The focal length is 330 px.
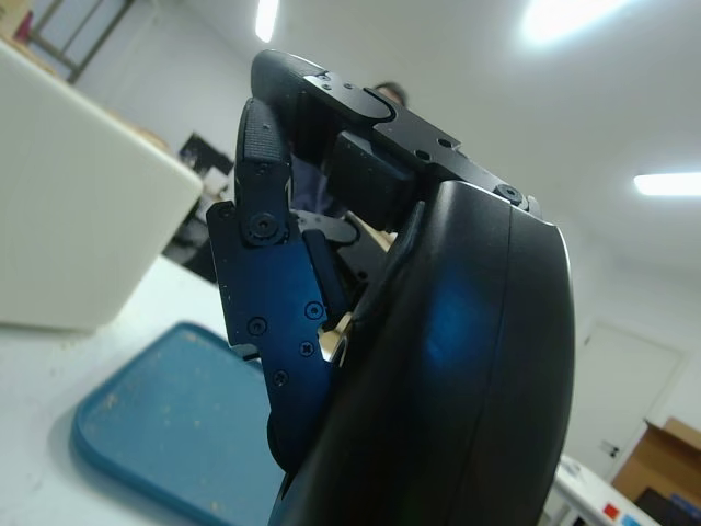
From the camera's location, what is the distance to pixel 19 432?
165mm

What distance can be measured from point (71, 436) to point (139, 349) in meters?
0.120

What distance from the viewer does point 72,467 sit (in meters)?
0.170

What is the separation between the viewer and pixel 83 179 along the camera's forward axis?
23.1 cm

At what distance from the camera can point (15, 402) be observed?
0.178 m

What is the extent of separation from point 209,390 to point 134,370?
2.69 inches

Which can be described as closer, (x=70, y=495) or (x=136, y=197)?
(x=70, y=495)

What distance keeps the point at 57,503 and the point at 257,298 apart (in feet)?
0.569

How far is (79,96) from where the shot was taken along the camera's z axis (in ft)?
0.667

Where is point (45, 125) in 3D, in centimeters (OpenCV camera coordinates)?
(-17.9, -8.1, 19.5)

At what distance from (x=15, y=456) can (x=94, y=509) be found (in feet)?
0.152

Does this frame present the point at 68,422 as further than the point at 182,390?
No

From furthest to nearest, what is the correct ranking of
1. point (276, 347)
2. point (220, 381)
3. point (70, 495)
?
1. point (220, 381)
2. point (70, 495)
3. point (276, 347)

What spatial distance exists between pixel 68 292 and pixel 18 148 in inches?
4.70

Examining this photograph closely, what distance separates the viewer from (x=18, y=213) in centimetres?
20.9

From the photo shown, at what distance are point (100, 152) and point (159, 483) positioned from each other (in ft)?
0.718

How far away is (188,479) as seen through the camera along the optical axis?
0.210 metres

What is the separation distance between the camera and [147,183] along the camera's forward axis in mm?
274

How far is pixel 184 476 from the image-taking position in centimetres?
21.0

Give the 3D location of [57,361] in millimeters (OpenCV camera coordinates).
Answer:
(-195, 70, 224)

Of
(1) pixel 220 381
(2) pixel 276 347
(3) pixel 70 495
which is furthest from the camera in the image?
(1) pixel 220 381

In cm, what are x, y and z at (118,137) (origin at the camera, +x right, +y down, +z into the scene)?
(-15.8, -8.6, 23.3)
